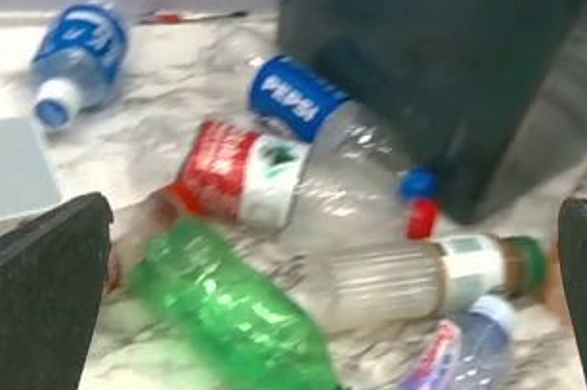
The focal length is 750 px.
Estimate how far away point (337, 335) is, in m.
0.495
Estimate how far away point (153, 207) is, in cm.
49.1
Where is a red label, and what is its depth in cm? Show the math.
Position in the image: (215, 169)
Edge pixels: (186, 159), (245, 176)
Size in pixels = √((245 - 186)² + (176 - 159)²) = 61 px
True size ≈ 4.3 cm
Distance from the camera = focal length · true size / size in pixels = 750 · 4.3 / 61 = 52.9 cm
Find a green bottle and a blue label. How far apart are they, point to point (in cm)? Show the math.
Green bottle: at (236, 316), depth ≈ 42.2 cm
Blue label: at (295, 100), depth ≈ 60.3 cm
Offset across the image ≈ 12.8 cm
Depth offset = 60.3 - 42.2 = 18.1 cm
Distance = √(offset across the image² + depth offset²) = √(12.8² + 18.1²) = 22.2 cm
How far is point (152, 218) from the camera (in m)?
0.478
